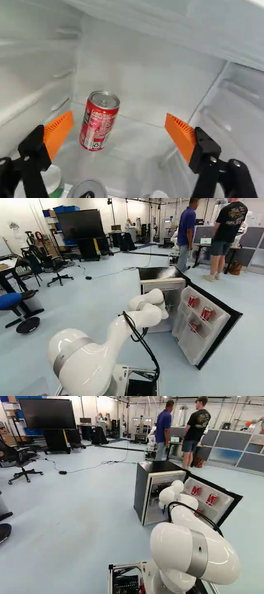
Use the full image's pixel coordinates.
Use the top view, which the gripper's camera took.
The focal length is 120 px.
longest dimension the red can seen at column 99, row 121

About 0.114 m

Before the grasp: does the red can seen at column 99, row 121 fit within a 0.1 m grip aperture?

Yes

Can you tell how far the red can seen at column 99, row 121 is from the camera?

About 0.190 m

